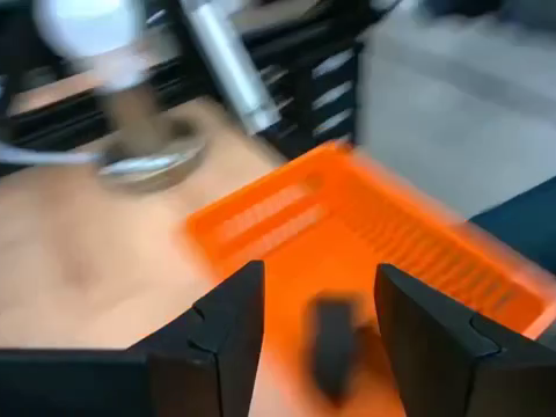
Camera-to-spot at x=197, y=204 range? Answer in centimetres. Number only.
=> 30.3
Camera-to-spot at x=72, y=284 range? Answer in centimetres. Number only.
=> 26.0
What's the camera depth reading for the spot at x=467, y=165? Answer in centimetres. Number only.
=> 136.7
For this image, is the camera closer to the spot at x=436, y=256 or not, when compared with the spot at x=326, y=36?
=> Yes.
